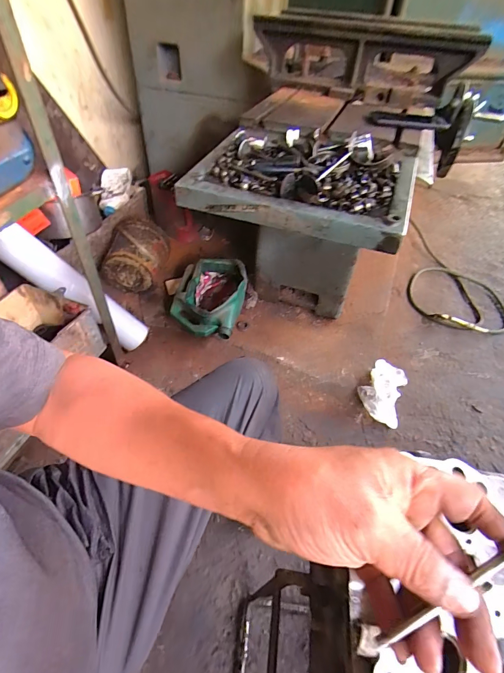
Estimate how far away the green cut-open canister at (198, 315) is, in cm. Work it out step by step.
Edges: (207, 258), (207, 336)
True span ≈ 26.5 cm
Span in the image = 336 - 258 = 78 px
Focal length ≈ 340 px
Depth = focal length * true span / span in the image = 340 * 26.5 / 78 = 115.5 cm
